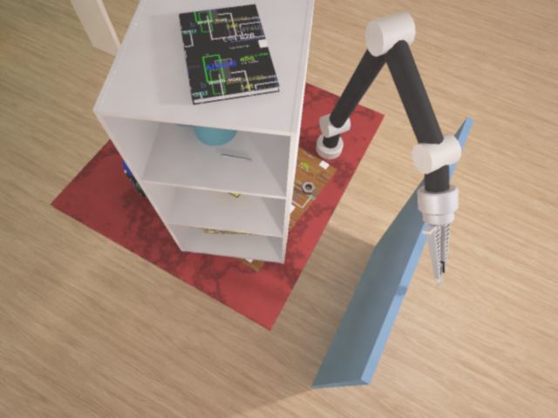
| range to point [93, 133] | 2.3m |
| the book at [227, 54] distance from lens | 0.5m |
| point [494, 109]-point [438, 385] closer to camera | point [438, 385] |
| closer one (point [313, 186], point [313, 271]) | point [313, 186] |
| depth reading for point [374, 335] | 0.8m |
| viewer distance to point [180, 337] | 1.8m |
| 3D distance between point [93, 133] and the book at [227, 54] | 2.1m |
